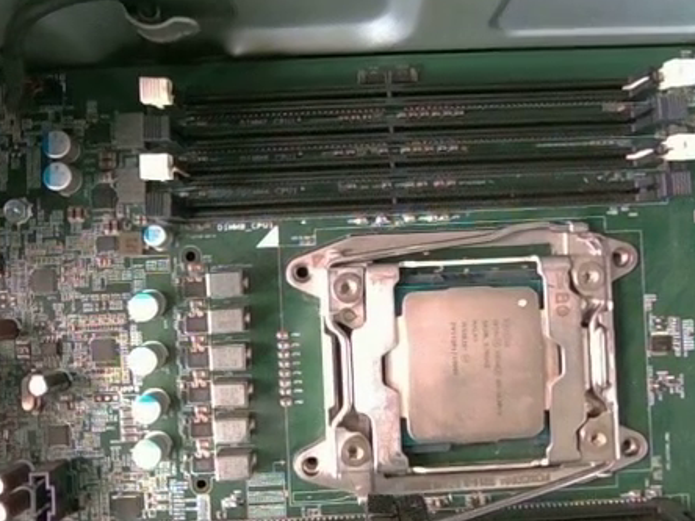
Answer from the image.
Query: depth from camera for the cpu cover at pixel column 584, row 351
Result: That's 18 cm.
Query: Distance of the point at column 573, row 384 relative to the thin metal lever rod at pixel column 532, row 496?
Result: 4 cm or so.
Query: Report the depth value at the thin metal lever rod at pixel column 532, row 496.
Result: Its depth is about 18 cm.
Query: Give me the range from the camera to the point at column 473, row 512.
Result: It's about 18 cm away.
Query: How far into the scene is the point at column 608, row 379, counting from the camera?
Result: Roughly 18 cm from the viewpoint.
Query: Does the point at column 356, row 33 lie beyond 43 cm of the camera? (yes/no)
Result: no
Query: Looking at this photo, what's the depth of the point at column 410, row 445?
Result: Somewhere near 18 cm.
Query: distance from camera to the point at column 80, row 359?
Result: It's 18 cm away.
